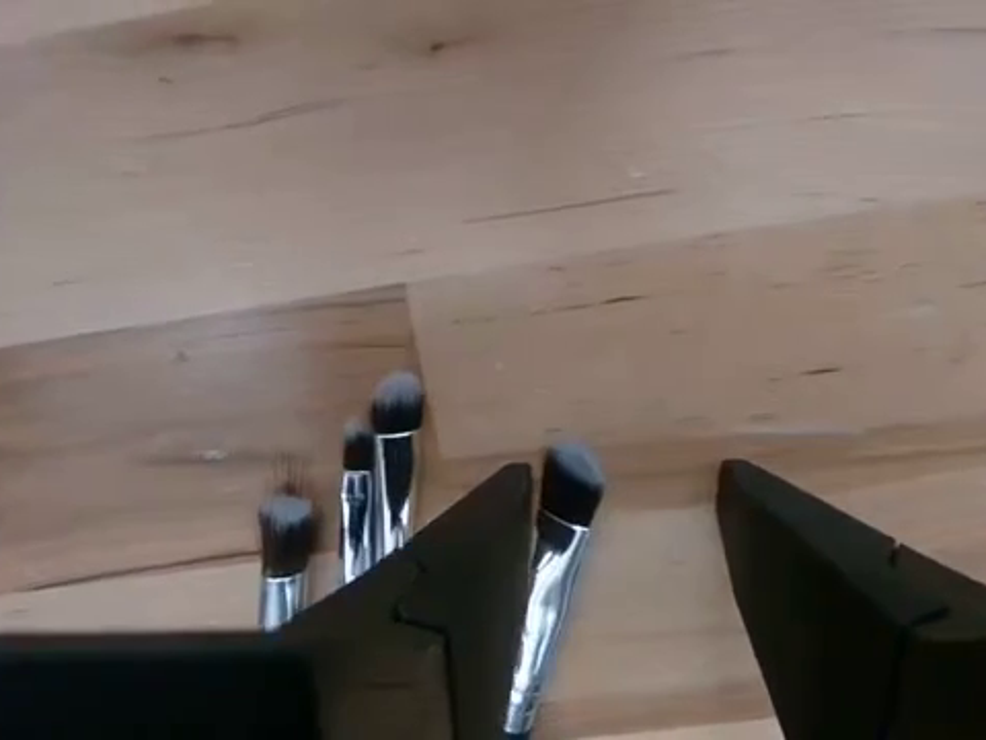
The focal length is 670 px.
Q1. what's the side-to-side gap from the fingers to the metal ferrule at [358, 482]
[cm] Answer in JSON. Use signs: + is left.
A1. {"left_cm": 5}

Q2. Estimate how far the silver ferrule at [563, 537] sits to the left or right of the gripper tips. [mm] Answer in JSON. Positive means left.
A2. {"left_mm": 12}

